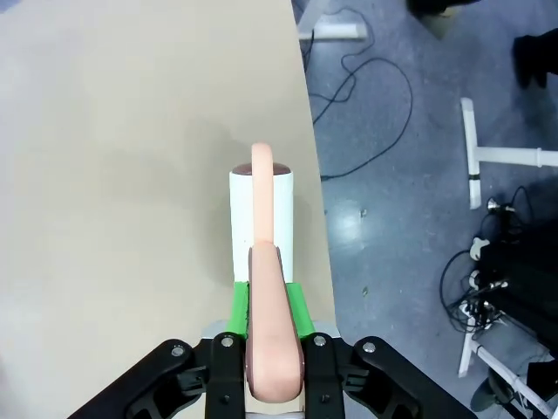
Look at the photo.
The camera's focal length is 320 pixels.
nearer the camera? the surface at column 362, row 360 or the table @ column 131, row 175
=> The surface at column 362, row 360.
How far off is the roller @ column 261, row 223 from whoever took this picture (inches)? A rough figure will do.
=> Approximately 7 in.
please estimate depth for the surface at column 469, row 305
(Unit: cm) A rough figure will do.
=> Approximately 122 cm.
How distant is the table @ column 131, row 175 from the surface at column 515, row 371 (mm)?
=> Approximately 2283 mm.
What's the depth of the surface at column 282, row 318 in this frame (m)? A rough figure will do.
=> Approximately 0.11 m.
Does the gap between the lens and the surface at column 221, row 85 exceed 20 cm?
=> Yes.
